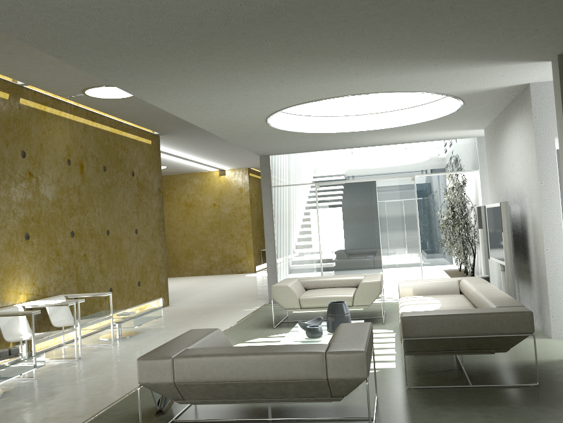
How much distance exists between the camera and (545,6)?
3.78 m

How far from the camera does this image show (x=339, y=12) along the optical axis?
366cm

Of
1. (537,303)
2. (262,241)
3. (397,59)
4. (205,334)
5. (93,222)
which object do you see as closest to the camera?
(205,334)

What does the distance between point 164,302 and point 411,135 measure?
5.51m

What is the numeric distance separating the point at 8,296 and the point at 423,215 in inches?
464

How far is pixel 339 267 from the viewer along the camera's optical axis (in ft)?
33.8

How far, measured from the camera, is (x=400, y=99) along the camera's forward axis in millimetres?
7749

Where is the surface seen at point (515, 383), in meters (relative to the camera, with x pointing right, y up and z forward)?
(1.84, -1.35, 4.49)

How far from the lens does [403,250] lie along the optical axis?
33.1 feet

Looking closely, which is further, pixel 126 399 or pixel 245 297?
pixel 245 297

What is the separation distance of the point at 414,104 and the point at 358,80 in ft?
9.38

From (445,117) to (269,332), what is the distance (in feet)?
12.3

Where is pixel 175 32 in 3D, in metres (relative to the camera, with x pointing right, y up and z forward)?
(-0.71, 1.20, 3.87)

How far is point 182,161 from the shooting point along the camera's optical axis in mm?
15575

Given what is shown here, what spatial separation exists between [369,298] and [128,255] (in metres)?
4.30

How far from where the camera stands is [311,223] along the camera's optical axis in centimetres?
1046

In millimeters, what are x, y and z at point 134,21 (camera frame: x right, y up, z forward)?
(-928, 1196, 3633)

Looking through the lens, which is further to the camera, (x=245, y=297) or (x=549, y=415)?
(x=245, y=297)

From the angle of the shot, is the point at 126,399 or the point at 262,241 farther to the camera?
the point at 262,241

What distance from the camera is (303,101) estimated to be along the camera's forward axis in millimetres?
6244

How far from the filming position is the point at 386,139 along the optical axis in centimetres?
952

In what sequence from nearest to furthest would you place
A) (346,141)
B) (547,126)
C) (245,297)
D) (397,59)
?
(397,59), (547,126), (346,141), (245,297)

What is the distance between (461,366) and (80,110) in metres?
6.34
